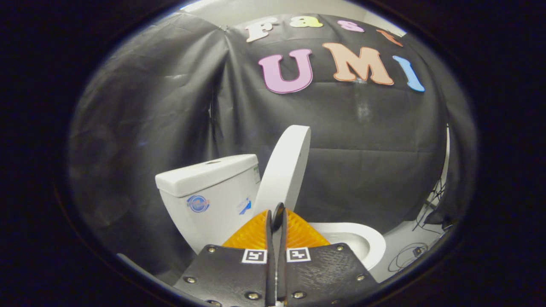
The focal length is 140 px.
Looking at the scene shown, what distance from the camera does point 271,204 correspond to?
0.447 ft

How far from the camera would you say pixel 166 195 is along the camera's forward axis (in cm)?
21.8

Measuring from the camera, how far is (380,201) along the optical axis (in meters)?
0.566

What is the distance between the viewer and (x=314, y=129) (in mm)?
667

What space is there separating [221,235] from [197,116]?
2.033 feet

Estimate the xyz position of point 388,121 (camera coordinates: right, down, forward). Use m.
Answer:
(0.558, -0.215, 0.509)

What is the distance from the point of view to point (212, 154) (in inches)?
27.24

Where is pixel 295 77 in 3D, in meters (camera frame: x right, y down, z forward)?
(0.105, -0.521, 0.656)

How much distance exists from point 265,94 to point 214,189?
693mm

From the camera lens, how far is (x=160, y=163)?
1.403ft

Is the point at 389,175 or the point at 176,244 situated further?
the point at 389,175

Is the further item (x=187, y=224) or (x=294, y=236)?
(x=187, y=224)

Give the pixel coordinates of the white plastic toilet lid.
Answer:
[284, 168]

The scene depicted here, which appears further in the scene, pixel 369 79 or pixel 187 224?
pixel 369 79

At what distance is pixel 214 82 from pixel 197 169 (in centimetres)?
69.4

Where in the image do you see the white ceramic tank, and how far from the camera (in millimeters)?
(209,188), 267 millimeters

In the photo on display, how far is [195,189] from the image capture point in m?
0.233

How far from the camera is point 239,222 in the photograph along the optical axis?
35.9 cm

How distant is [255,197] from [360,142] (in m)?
0.552
